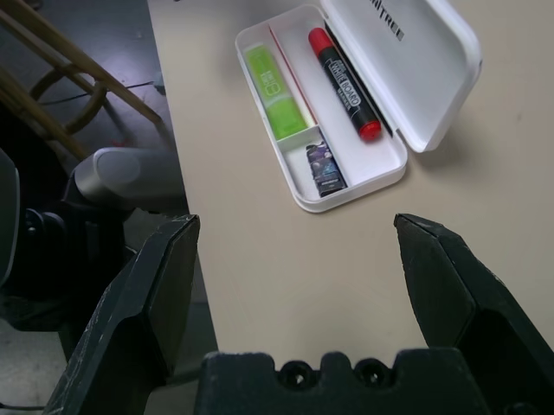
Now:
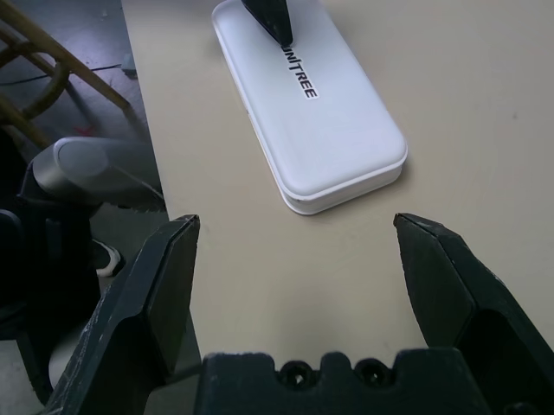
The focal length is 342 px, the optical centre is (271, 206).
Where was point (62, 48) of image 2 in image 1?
[101, 69]
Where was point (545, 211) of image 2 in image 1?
[546, 207]
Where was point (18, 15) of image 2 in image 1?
[64, 41]
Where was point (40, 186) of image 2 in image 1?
[80, 192]
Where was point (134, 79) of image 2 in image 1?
[164, 94]
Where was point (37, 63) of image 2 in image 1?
[79, 83]
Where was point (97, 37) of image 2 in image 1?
[132, 57]
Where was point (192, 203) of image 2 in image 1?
[211, 207]
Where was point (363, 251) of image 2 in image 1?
[369, 246]
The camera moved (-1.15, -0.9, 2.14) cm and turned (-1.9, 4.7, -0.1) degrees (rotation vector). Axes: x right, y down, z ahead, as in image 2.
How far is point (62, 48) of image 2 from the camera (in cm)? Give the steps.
Same point in image 1: (101, 69)
Lens distortion: small
With the camera's turn undone = (101, 69) rotated by (1.9, -4.7, 0.1) degrees = (62, 49)
Parallax in y = 49 - 48 = 1 px, too small to triangulate
Depth: about 98.7 cm
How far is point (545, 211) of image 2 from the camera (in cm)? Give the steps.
Same point in image 1: (546, 207)
Lens distortion: small
With the camera's turn undone = (546, 207) rotated by (1.9, -4.7, 0.1) degrees = (503, 196)
Parallax in x = 503 - 545 = -42 px
Pixels from centre = 503 - 271 = 232 px
Depth = (focal length * move right - pixels from centre * move ahead) / parallax = (342 * (-1.15) - 232 * 2.14) / (-42) = (-393.3 - 496.48) / (-42) = -889.78 / (-42) = 21.2 cm
